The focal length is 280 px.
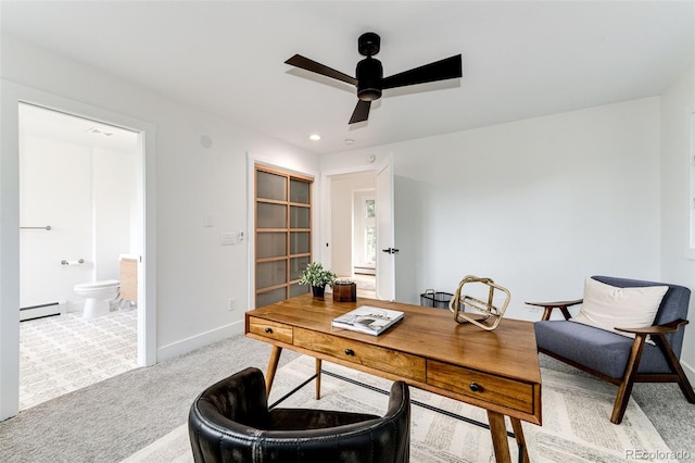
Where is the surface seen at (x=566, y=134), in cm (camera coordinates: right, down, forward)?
(233, -104, 303)

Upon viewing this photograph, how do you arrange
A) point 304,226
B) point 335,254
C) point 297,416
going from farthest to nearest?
1. point 335,254
2. point 304,226
3. point 297,416

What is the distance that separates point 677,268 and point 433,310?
2.38 meters

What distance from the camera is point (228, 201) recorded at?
3205mm

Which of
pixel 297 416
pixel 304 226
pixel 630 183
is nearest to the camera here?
pixel 297 416

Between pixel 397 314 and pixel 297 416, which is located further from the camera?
pixel 397 314

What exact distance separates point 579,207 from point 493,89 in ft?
5.25

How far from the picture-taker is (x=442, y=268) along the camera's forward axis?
3.69m

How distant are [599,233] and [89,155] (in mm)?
6731

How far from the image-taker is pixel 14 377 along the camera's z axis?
1848 mm

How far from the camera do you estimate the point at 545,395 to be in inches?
81.3

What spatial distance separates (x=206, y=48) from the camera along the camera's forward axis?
1941mm

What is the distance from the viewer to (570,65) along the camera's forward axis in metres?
2.14

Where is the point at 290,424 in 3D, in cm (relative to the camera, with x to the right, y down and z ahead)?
(-22, 75, 111)

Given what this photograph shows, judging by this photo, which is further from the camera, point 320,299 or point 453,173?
point 453,173

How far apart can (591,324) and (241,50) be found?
338cm

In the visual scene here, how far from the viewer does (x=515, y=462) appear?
146 centimetres

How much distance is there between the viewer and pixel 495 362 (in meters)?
1.04

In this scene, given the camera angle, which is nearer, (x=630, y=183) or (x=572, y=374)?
(x=572, y=374)

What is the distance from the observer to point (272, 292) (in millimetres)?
3861

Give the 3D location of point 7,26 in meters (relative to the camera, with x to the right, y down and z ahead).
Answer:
(-2.10, -1.26, 1.76)

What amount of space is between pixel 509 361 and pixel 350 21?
75.3 inches

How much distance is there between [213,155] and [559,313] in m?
4.05
